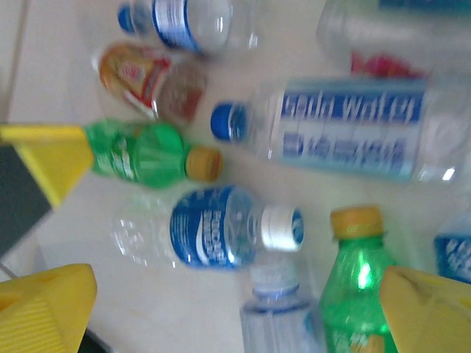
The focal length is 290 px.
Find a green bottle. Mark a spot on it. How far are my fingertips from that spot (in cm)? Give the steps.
Where the fingertips would meet: pixel (238, 279), depth ≈ 9.4 cm
Green bottle: pixel (149, 154), depth ≈ 24.0 cm
Ahead = object depth - fingertip depth = 24.0 - 9.4 = 14.6 cm
Right of the fingertips ≈ -7.1 cm
Down from the fingertips ≈ -5.2 cm
Distance = sqrt(ahead^2 + right^2 + down^2) = sqrt(14.6^2 + (-7.1)^2 + (-5.2)^2) = 17.0 cm
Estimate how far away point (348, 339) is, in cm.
14.8
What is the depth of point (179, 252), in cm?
20.9
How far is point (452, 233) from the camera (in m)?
0.14
